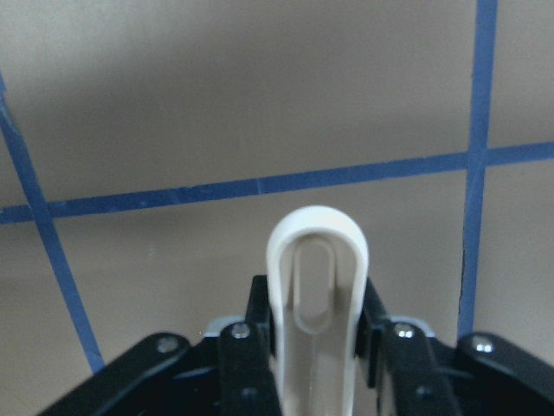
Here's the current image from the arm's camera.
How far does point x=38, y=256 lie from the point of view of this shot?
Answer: 0.235 m.
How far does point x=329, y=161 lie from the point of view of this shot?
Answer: 0.222 m.
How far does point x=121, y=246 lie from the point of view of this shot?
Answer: 0.234 m.
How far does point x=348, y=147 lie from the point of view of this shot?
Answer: 0.219 m.
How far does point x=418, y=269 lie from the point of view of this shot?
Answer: 0.242 m.
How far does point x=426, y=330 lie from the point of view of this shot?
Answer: 0.110 m.
